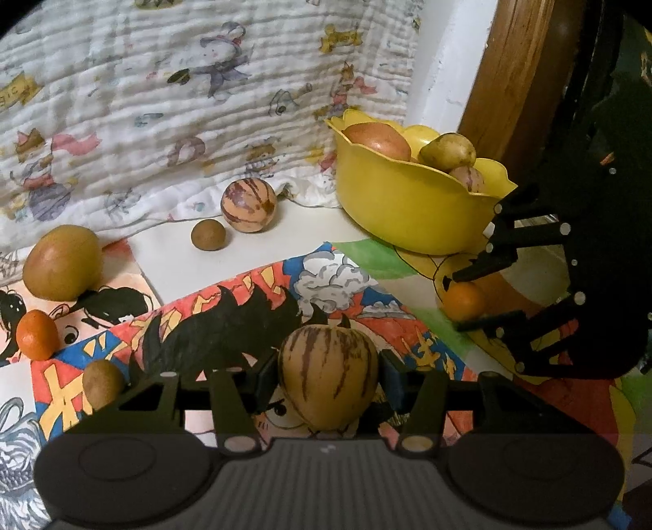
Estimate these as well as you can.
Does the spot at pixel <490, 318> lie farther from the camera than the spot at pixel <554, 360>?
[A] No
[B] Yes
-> B
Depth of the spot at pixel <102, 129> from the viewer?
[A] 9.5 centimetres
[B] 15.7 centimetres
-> B
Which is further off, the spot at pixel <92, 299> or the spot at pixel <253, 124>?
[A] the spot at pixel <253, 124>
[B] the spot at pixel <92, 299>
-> A
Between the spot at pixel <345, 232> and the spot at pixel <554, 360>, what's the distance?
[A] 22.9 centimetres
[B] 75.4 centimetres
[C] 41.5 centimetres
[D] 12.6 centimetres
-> A
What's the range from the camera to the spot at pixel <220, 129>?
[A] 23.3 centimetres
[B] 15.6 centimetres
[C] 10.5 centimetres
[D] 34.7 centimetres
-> A
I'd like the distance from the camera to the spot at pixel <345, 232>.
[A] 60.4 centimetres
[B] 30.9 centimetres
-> B
